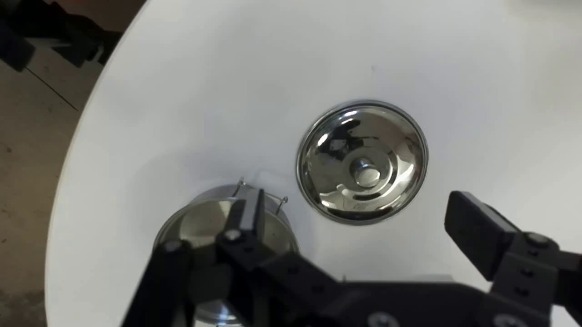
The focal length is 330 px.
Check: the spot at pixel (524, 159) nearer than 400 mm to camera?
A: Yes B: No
A
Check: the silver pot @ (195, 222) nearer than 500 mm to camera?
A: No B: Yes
B
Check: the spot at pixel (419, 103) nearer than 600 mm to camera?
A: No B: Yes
B
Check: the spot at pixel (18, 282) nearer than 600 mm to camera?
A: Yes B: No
B
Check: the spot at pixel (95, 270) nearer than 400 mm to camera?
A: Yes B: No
A
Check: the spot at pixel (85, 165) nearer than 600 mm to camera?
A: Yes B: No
A
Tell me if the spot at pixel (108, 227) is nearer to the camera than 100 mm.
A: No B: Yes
A
